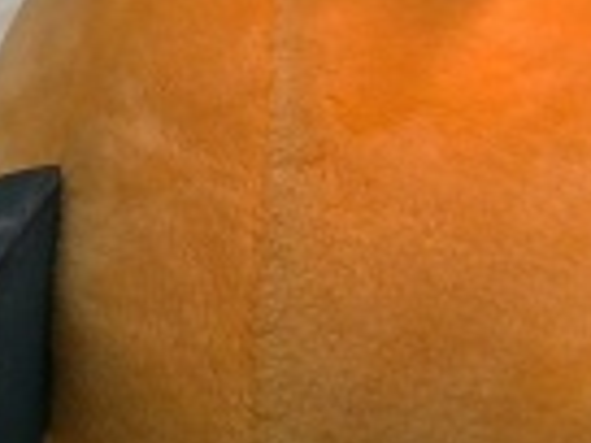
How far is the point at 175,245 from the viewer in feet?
0.259

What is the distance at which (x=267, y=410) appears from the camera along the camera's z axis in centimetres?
7.5

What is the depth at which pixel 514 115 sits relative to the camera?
77 mm

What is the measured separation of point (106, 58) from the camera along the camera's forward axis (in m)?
0.084

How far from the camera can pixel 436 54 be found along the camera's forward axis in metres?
0.077

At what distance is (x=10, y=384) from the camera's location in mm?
78

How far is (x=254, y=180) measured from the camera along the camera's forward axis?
0.077 meters

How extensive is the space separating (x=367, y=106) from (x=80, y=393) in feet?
0.116

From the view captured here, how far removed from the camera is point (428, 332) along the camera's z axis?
0.075 metres

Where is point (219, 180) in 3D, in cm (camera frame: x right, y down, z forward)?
(-0.6, -0.3, 7.8)

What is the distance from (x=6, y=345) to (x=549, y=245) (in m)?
0.044

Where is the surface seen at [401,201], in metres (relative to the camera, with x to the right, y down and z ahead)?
(0.008, -0.002, 0.075)

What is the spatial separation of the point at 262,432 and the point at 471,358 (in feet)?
0.057

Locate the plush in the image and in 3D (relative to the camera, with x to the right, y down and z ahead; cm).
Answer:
[358,297], at (0.5, 0.6, 7.5)

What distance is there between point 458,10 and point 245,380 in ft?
0.115
